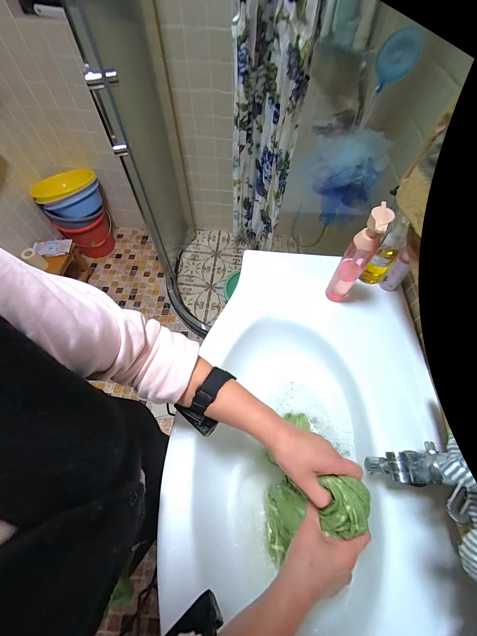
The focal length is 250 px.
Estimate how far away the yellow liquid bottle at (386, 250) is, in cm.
59.2
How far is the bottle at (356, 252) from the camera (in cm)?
52.1
